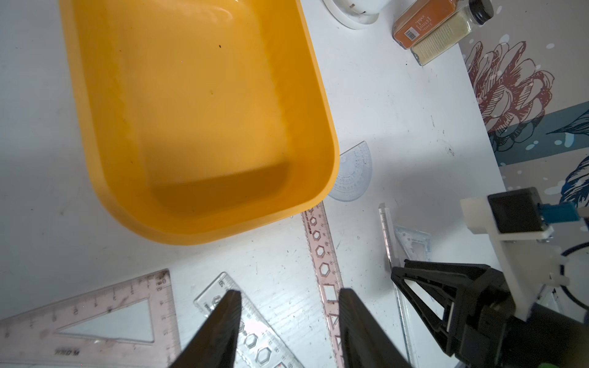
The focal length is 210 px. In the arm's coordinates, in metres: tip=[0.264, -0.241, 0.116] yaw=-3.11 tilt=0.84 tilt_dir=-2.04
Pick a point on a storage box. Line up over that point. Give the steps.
Storage box: pixel (190, 111)
Spot straight below the gripper: (237, 267)
Offset right in the image ≈ -0.051 m
Offset up in the image ≈ 0.131 m
Image right, in the arm's axes = (cos(yaw), sin(yaw)) = (cos(-3.11), sin(-3.11)) = (-1.000, -0.032)
Image up, in the arm's axes = (-sin(yaw), cos(yaw)) = (0.032, -1.000)
Move = offset right × image right + offset up × image up = -0.051 × (-1.000, -0.032) + 0.131 × (0.032, -1.000) = (0.055, -0.129) m
Target = tip + move = (0.264, -0.241) + (0.055, -0.129) = (0.319, -0.370) m
Distance to move = √(0.055² + (-0.129)²) = 0.140 m
Lined up to begin with (within 0.02 m)? 0.140 ≥ 0.02, so no
